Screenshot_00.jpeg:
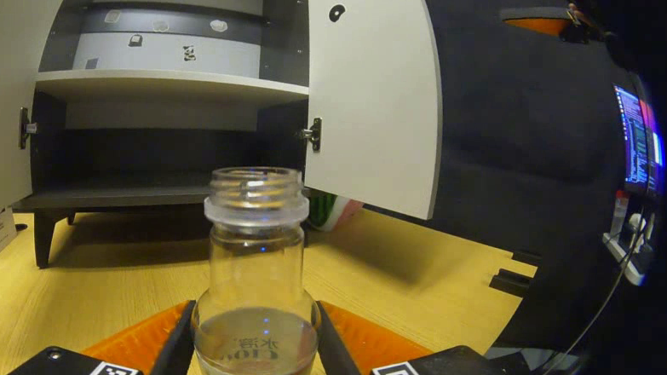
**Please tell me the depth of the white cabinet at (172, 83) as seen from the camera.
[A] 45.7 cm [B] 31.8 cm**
B

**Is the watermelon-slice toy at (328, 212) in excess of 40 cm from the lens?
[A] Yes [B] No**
A

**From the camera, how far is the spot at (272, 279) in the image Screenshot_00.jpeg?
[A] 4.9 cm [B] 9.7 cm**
B

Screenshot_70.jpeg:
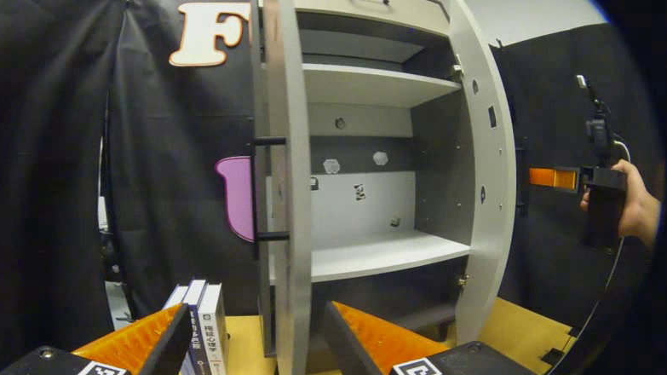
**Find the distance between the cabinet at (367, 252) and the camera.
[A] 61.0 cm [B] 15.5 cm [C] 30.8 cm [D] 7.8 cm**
A

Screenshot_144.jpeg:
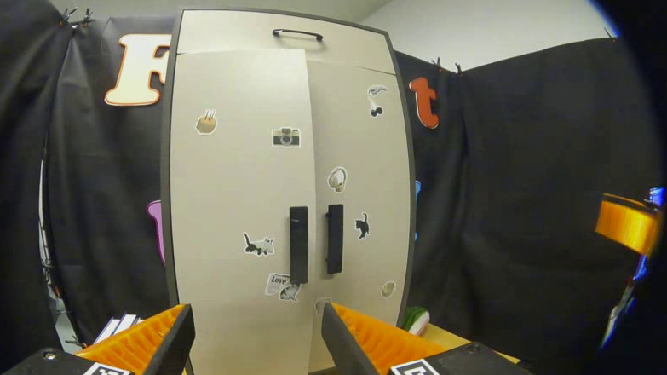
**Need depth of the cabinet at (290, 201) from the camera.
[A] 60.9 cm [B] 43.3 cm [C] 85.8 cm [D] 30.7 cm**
B

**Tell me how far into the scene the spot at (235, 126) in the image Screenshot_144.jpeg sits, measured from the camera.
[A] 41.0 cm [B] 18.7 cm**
A

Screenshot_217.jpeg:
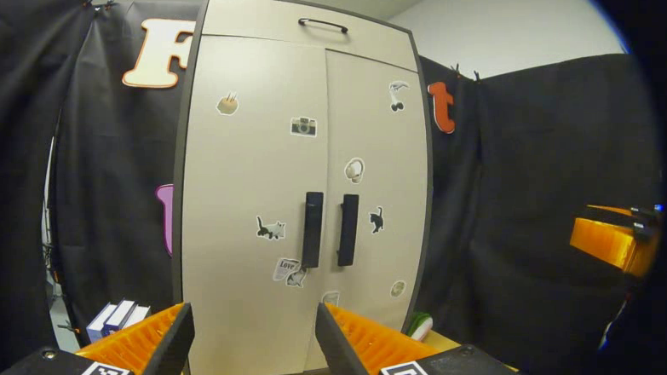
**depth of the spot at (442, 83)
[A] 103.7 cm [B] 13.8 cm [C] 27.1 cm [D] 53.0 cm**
A

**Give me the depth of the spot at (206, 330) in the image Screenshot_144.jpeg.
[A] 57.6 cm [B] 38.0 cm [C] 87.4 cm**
B

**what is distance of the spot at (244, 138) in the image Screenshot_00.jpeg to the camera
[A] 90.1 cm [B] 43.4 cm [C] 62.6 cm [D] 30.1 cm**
C

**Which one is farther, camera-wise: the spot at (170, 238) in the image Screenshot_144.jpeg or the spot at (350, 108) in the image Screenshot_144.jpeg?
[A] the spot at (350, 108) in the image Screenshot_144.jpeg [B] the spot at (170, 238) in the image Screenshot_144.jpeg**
A

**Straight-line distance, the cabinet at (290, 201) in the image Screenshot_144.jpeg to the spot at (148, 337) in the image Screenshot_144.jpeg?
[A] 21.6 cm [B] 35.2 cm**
B

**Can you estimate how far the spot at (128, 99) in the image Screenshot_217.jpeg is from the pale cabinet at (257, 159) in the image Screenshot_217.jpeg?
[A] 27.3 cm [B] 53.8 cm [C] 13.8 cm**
B

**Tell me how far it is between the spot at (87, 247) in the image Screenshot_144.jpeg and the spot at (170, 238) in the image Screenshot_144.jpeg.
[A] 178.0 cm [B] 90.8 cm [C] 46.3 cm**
C

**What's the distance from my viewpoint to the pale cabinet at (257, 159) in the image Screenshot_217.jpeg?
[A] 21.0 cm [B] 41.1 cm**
B

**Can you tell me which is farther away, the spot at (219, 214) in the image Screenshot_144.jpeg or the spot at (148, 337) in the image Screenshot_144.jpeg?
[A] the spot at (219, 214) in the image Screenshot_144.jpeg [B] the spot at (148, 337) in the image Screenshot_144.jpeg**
A

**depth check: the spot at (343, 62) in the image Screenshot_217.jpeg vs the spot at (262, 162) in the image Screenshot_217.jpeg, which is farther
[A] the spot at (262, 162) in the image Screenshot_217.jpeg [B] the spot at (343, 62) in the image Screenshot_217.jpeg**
B

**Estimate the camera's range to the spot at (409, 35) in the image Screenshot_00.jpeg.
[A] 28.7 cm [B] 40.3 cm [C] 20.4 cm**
A

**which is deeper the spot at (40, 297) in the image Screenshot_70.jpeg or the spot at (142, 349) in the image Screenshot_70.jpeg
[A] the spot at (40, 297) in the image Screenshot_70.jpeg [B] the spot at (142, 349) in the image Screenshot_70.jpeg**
A

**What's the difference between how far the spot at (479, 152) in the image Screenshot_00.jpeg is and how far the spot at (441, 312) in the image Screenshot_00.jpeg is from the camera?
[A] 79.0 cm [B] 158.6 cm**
A

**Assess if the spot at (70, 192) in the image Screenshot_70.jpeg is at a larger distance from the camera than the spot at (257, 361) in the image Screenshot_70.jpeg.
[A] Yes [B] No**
B

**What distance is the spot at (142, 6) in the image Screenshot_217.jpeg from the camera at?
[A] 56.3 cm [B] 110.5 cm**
A

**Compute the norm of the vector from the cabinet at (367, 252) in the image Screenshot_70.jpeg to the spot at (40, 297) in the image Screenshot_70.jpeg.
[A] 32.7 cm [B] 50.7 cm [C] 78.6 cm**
C

